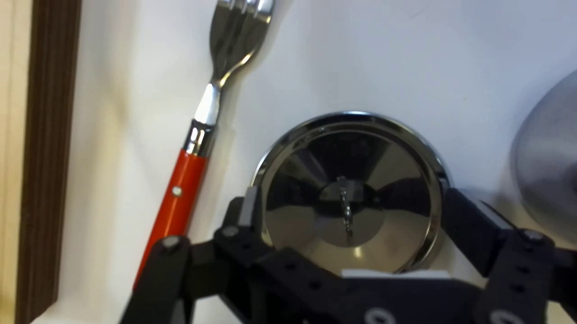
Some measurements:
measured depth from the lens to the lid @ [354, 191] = 163mm
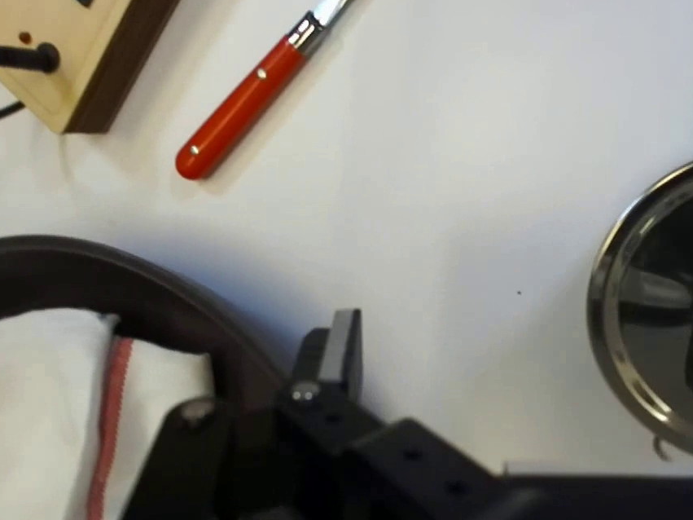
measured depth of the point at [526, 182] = 250mm
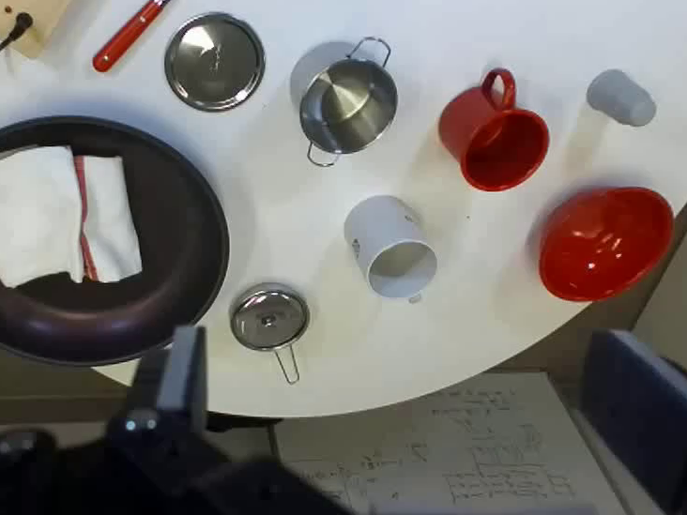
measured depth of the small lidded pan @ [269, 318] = 862mm
